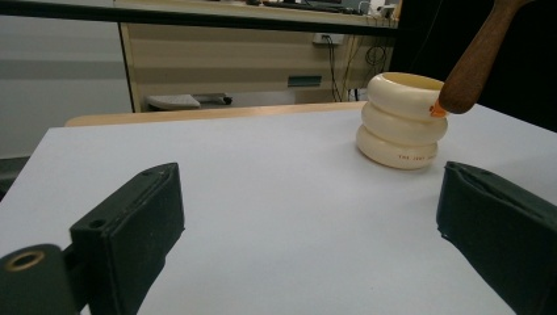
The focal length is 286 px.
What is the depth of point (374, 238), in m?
0.241
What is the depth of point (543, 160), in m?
0.407
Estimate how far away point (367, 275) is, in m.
0.207
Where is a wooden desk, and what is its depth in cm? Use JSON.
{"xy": [250, 59], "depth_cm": 145.6}
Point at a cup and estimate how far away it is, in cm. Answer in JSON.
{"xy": [399, 121], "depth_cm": 32.2}
